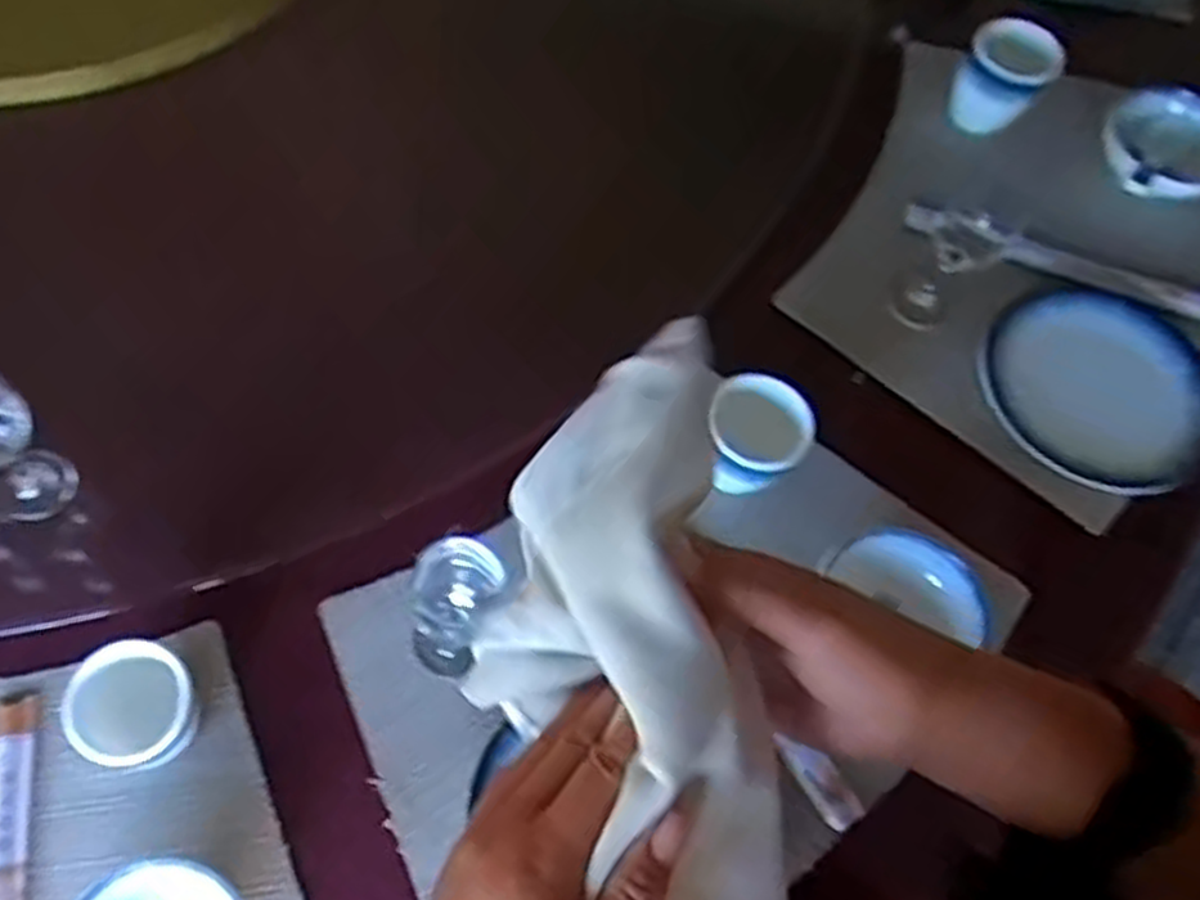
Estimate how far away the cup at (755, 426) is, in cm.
68.9
